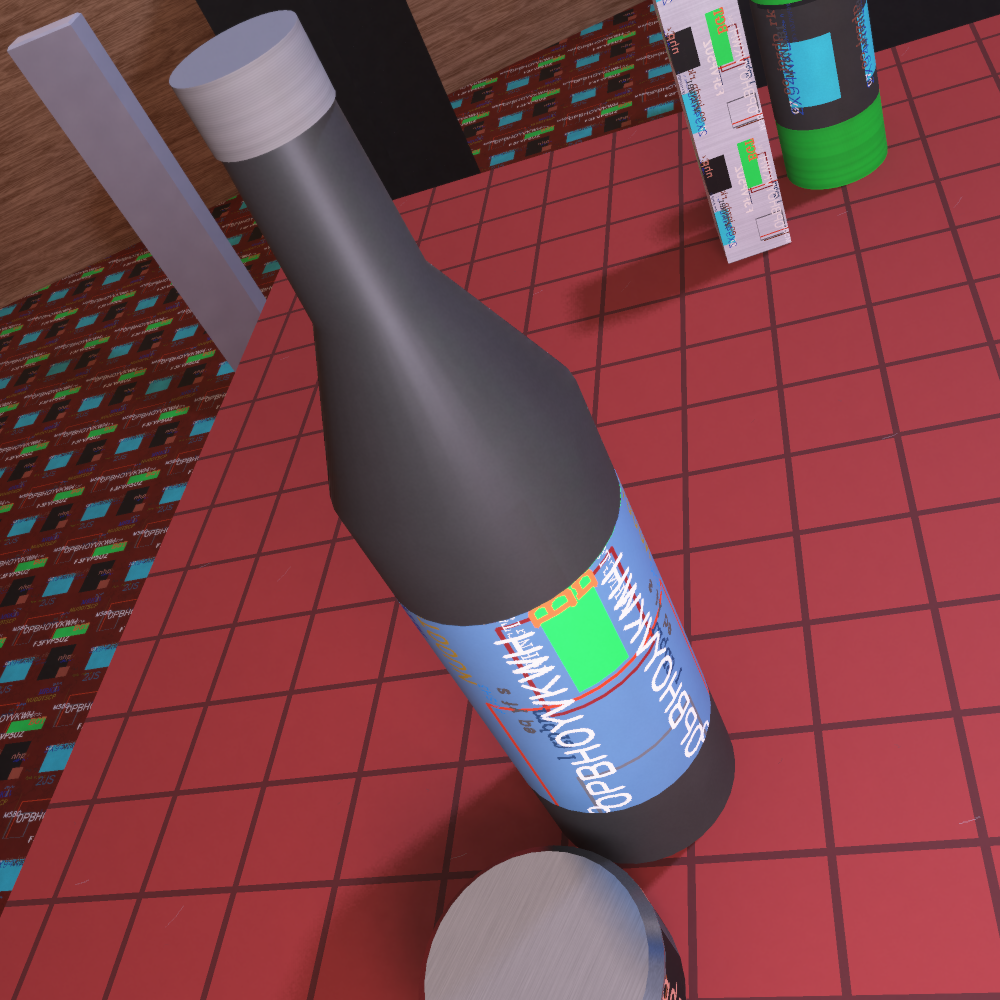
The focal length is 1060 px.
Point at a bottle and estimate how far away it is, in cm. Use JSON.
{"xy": [470, 472], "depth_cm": 26.1}
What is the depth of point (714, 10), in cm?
52.0
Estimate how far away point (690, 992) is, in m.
0.35
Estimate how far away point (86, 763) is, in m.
0.54
